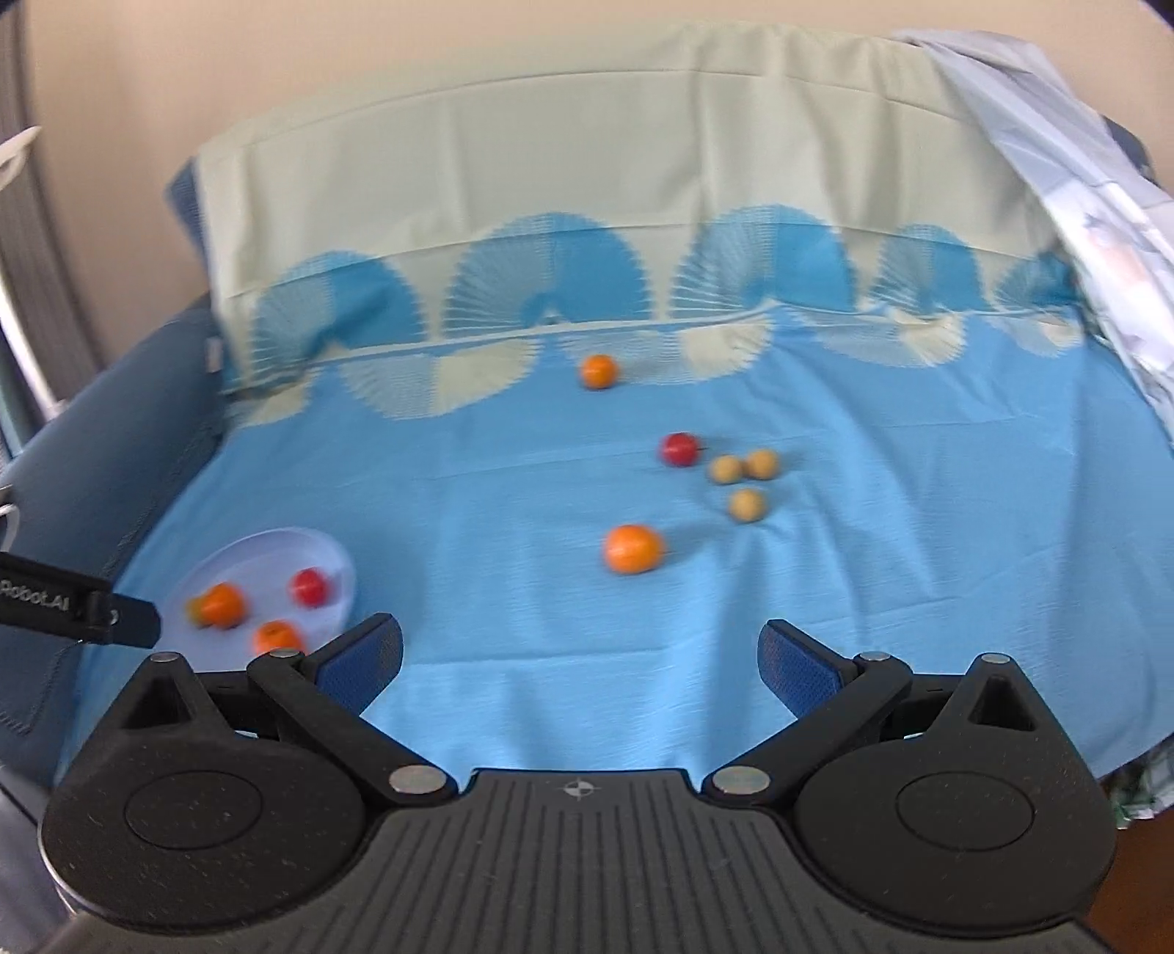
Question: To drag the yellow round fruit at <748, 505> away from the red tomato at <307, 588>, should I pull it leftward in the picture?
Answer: no

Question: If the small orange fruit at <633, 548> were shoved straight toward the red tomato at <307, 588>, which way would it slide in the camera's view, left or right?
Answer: left

